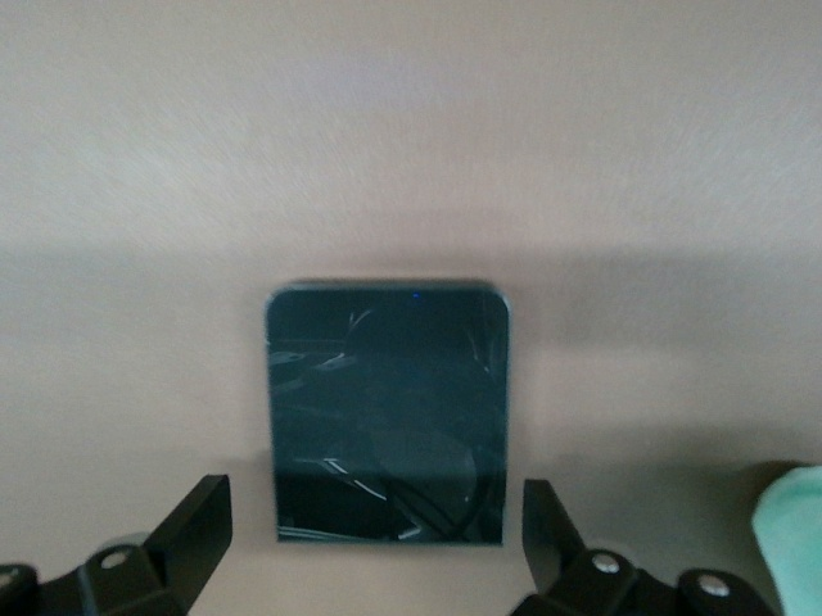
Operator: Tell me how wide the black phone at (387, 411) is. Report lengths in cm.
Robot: About 7.5 centimetres.
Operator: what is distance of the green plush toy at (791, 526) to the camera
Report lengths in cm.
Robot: About 15.1 centimetres.
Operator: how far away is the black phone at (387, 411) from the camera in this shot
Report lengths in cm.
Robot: Close to 15.8 centimetres.
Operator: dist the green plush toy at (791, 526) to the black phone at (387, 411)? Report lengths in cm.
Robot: Roughly 12.9 centimetres.
